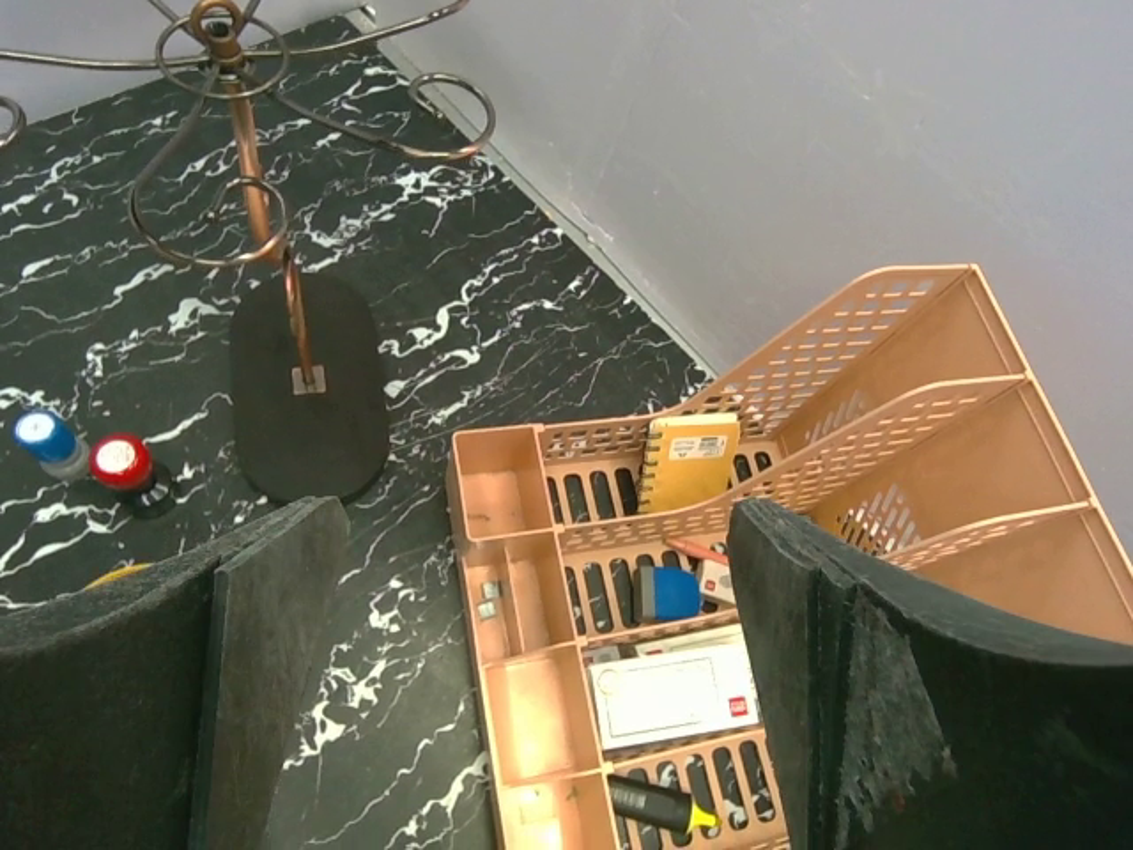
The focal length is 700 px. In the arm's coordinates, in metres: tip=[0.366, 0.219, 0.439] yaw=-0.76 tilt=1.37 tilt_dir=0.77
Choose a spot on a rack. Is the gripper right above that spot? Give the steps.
Rack: at (898, 424)
Going straight down, the gripper lands at: (434, 715)
Error right in the image ≈ 0.270 m
Error up in the image ≈ 0.153 m
Image right, in the arm's axes = (cos(yaw), sin(yaw)) = (cos(-0.76), sin(-0.76)) = (0.725, -0.689)
Image up, in the arm's axes = (-sin(yaw), cos(yaw)) = (0.689, 0.725)
Move = error right * image right + error up * image up = 0.270 * (0.725, -0.689) + 0.153 * (0.689, 0.725) = (0.301, -0.075) m
New position = tip + move = (0.366, 0.219) + (0.301, -0.075) = (0.667, 0.144) m
Distance to move = sqrt(0.301^2 + (-0.075)^2) = 0.310 m
Lined up (within 0.02 m)? 0.310 >= 0.02, so no
